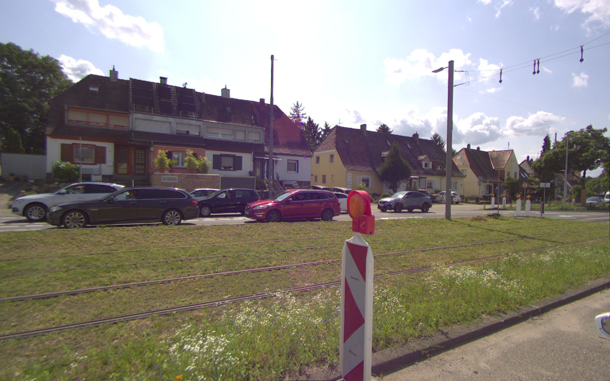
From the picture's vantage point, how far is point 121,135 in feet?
84.6

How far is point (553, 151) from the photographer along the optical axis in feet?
132

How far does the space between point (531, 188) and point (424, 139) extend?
3206cm

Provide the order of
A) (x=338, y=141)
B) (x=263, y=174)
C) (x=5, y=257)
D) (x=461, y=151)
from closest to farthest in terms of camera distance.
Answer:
1. (x=5, y=257)
2. (x=263, y=174)
3. (x=338, y=141)
4. (x=461, y=151)

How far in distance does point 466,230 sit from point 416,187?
25.1m

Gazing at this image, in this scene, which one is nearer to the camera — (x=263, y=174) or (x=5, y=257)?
(x=5, y=257)

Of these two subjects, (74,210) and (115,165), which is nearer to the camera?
(74,210)

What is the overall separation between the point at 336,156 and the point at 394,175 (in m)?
7.39

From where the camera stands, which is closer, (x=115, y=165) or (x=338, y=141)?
(x=115, y=165)

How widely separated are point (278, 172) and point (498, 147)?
4959 cm

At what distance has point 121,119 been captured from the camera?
1039 inches

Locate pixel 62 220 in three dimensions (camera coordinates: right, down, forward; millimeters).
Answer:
(-7848, 857, 10011)

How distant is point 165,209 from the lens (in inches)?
460

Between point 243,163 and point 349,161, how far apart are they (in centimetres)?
1392

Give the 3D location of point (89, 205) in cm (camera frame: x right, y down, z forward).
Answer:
(-725, 41, 1042)

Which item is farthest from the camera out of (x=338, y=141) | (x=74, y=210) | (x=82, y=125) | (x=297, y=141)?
(x=338, y=141)

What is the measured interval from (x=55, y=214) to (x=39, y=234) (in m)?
1.64

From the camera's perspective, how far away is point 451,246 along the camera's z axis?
9.18m

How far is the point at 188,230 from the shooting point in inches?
405

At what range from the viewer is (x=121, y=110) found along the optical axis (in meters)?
26.2

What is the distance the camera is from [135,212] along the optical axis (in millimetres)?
11150

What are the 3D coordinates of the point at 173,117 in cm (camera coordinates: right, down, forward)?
(-1213, -655, 2835)

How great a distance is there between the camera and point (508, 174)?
196 ft
